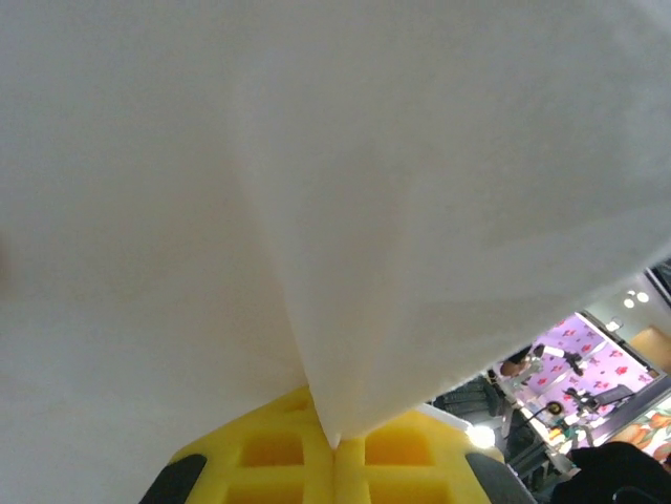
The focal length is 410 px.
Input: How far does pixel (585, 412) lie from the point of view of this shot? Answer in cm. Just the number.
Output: 246.4
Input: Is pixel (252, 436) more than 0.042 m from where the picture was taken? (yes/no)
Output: yes
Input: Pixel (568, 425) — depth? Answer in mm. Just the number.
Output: 2464
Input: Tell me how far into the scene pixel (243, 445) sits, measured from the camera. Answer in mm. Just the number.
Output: 67
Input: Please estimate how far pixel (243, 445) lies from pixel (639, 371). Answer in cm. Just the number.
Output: 315.9
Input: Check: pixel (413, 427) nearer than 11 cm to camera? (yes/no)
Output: yes
